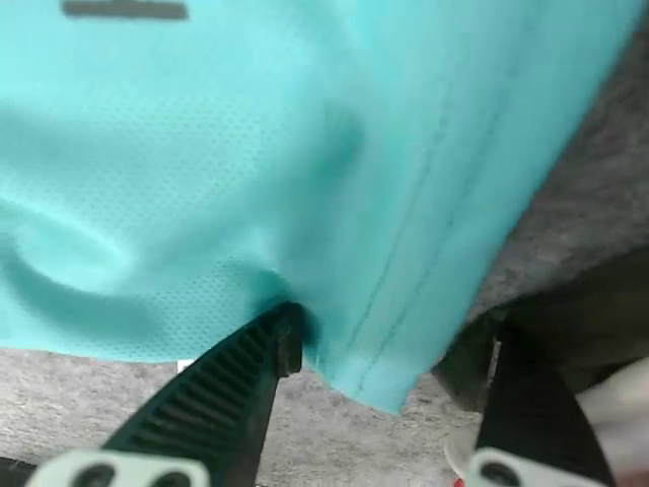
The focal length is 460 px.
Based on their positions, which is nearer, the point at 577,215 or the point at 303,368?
the point at 577,215

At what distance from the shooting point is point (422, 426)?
15.8 cm

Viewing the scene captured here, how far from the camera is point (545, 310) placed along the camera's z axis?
0.111 meters

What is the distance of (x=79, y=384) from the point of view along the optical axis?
172 mm

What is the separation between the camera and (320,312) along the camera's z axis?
0.122 m

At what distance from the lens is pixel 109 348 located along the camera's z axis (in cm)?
12.5

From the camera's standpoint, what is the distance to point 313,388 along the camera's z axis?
150 mm

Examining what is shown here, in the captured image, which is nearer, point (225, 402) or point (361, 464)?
point (225, 402)

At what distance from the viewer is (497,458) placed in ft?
0.242

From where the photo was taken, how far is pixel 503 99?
0.249 feet

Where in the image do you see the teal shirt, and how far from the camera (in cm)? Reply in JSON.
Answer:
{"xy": [204, 152], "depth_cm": 9.4}

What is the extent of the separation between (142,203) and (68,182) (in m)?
0.016

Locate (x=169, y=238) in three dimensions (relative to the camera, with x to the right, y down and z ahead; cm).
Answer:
(-3.8, -0.1, 10.5)

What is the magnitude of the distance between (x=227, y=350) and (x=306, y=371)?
0.141 feet

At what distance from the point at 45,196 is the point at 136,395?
0.098 m

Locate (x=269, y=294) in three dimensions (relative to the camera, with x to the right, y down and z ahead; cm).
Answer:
(-1.7, 1.3, 12.0)

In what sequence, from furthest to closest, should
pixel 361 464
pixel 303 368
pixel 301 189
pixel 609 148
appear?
1. pixel 361 464
2. pixel 303 368
3. pixel 301 189
4. pixel 609 148

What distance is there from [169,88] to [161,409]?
0.202 feet
